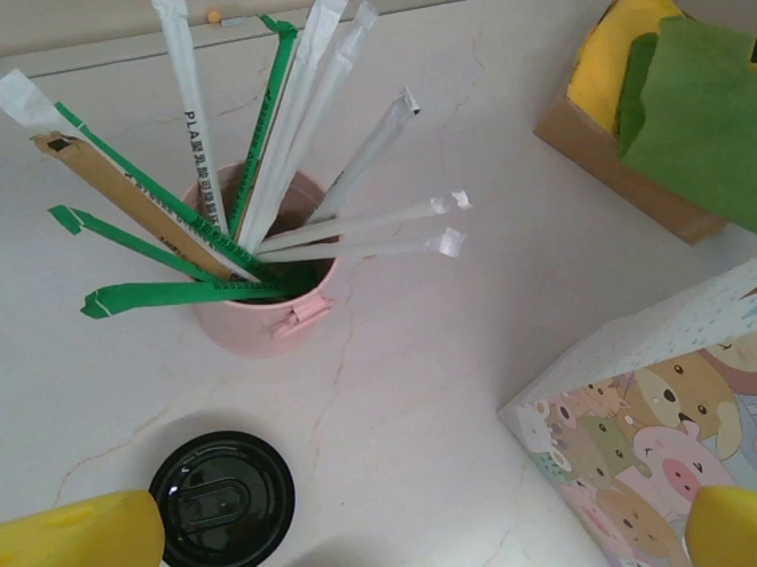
Input: How far apart sideways are the gripper tips and the round black plastic lid, and in what direction? (in cm)
Output: 13.0 cm to the left
Input: How far does the TCP still need to travel forward to reach the level of the round black plastic lid? (in cm)
Output: 18.8 cm
